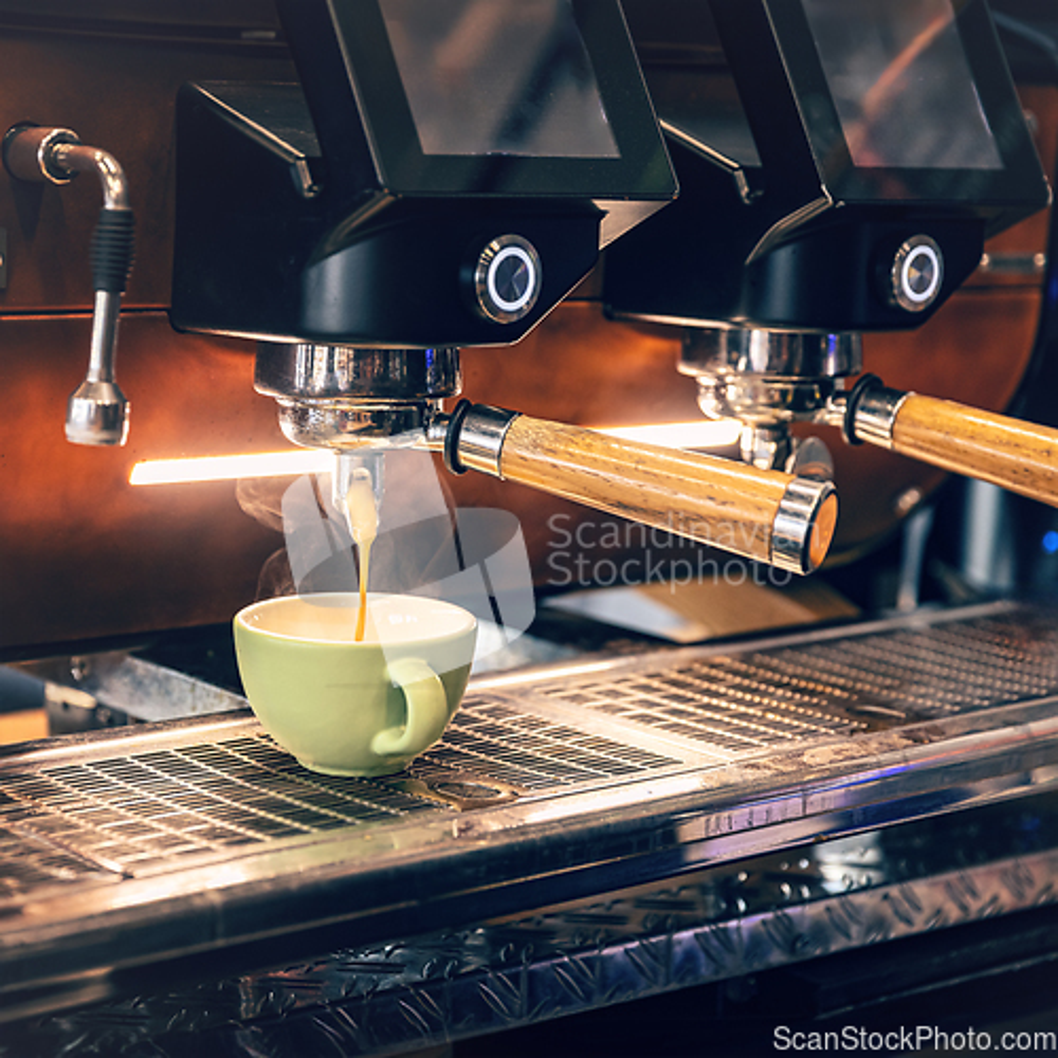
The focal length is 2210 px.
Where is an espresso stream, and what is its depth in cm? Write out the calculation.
Position in the image: (362, 536)
Edge pixels: (362, 468), (362, 640)
Apparent size = 640 - 468 = 172 px
Real size ≈ 6.7 cm
Depth = focal length · real size / apparent size = 2210 · 6.7 / 172 = 86.1 cm
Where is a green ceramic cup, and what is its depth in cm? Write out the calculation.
Position in the image: (354, 678)
Edge pixels: (240, 673), (468, 678)
Apparent size = √((468 - 240)² + (678 - 673)²) = 228 px
Real size ≈ 8.3 cm
Depth = focal length · real size / apparent size = 2210 · 8.3 / 228 = 80.5 cm
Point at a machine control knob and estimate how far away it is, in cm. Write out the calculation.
Position in the image: (506, 280)
Edge pixels: (500, 322), (515, 235)
Apparent size = √((515 - 500)² + (322 - 235)²) = 88 px
Real size ≈ 3.2 cm
Depth = focal length · real size / apparent size = 2210 · 3.2 / 88 = 80.4 cm
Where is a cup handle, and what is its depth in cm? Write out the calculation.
Position in the image: (415, 709)
Edge pixels: (405, 754), (424, 663)
Apparent size = √((424 - 405)² + (754 - 663)²) = 93 px
Real size ≈ 3.4 cm
Depth = focal length · real size / apparent size = 2210 · 3.4 / 93 = 80.8 cm
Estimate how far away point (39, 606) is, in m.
0.903
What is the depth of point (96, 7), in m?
0.857
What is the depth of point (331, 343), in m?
0.789
